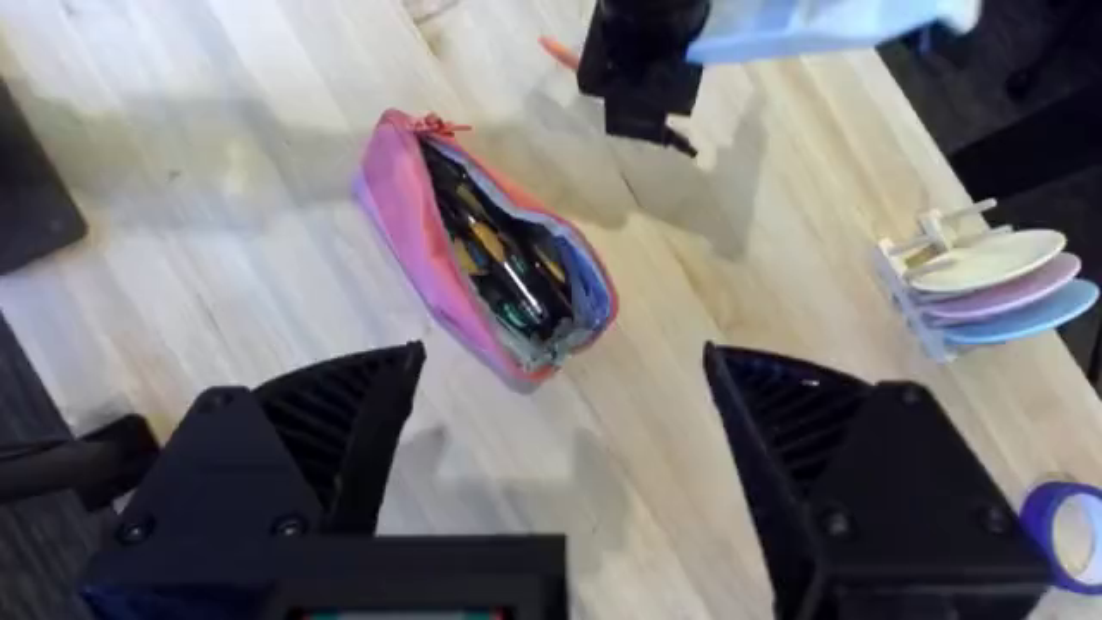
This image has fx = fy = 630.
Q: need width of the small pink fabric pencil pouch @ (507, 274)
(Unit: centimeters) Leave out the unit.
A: 10.3
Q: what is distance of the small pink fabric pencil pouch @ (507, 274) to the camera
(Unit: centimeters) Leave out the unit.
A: 48.0
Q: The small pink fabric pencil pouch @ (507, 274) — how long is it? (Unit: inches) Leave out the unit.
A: 8.6
